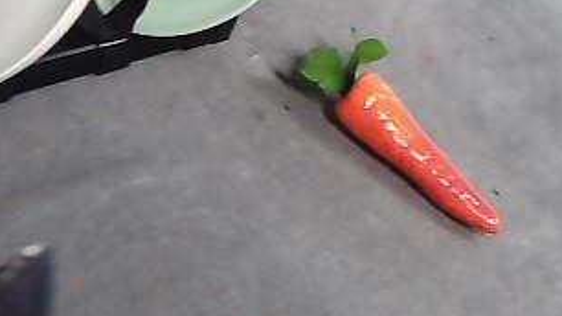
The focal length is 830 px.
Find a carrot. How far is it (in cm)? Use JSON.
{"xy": [370, 109], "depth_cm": 55.6}
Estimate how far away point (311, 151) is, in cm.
54.8
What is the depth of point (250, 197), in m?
0.50
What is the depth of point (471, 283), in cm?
53.1
